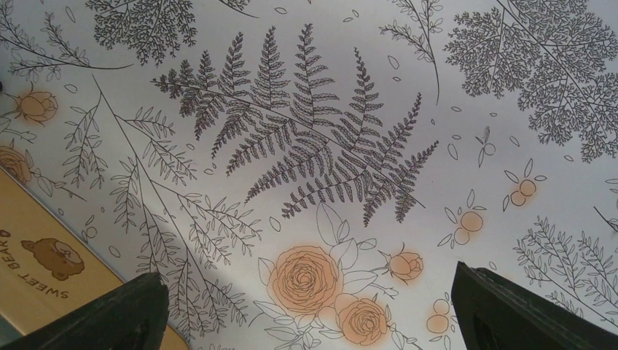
Please tell me the depth of the flowered cloth at [328, 146] as seen from the camera. (in centimetres)
=> Around 17.2 centimetres.
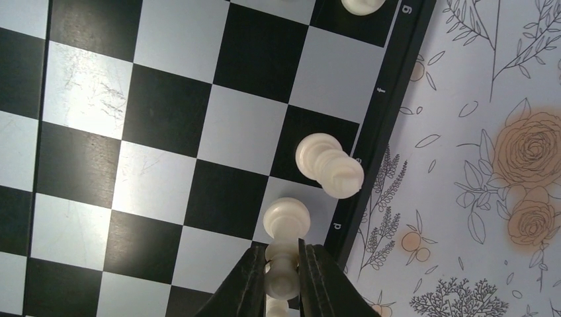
Please tell me the depth of the board at [158, 119] as seen from the camera. (in centimetres)
=> Around 11.6 centimetres.
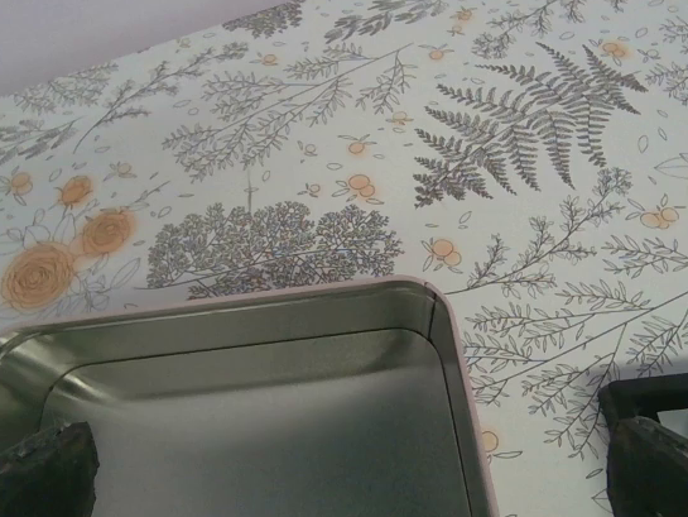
Please tell me the depth of the pinkish silver tin at [217, 320] as seen from the camera. (in centimetres)
=> Around 21.1 centimetres.
